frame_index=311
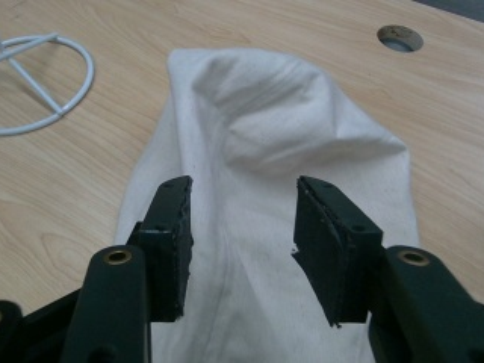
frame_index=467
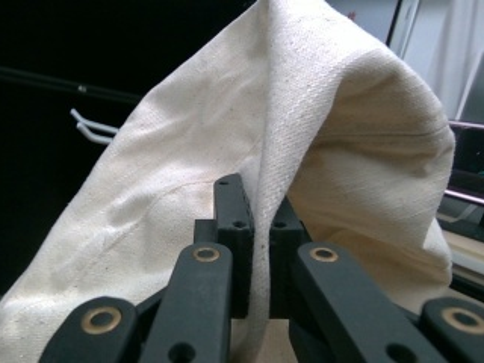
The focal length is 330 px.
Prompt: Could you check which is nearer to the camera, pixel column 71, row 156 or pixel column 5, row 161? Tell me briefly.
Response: Should be pixel column 5, row 161.

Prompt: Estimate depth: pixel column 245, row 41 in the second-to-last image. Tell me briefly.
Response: I'd estimate 35.9 cm.

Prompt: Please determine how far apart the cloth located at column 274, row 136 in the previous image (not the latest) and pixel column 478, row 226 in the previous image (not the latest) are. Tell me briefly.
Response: They're about 17.6 cm apart.

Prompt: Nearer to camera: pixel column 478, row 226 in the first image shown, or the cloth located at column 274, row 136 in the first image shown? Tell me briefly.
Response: the cloth located at column 274, row 136 in the first image shown

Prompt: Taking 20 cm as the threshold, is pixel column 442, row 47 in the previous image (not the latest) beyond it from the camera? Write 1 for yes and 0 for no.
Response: 1

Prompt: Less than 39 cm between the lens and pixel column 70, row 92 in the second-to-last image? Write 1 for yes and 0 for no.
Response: 1

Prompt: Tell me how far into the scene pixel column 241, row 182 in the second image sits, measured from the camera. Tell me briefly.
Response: 12.0 cm.

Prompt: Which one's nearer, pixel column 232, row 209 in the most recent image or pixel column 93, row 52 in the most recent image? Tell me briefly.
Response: It looks like pixel column 232, row 209 in the most recent image is nearer.

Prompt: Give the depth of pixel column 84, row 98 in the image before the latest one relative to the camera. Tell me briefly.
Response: Looks like 29.7 cm.

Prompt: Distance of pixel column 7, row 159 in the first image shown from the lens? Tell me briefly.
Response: 25.5 cm, roughly.

